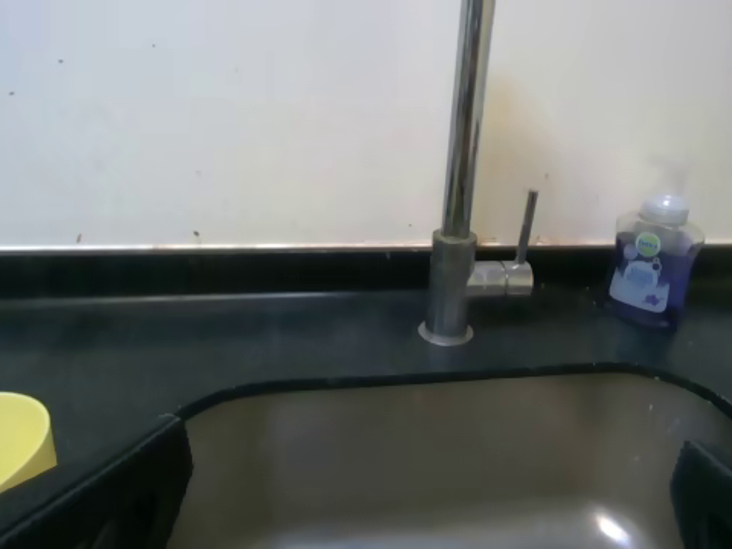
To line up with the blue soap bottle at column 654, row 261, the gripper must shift right.
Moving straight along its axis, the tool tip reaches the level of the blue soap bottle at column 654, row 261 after 14.1 inches.
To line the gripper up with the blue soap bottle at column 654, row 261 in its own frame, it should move 8.1 inches to the right and 5.4 inches down.
